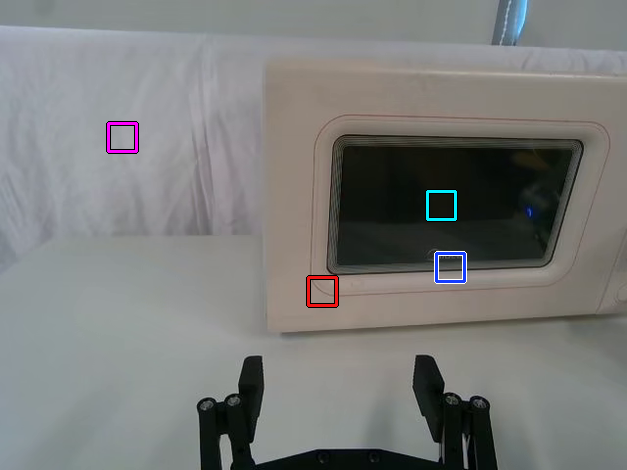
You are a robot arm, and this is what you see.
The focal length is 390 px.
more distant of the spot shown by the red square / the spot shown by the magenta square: The spot shown by the magenta square
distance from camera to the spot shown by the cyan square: 348 millimetres
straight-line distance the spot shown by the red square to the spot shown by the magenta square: 478 millimetres
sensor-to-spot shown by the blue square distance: 375 millimetres
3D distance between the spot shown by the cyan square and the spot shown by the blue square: 65 millimetres
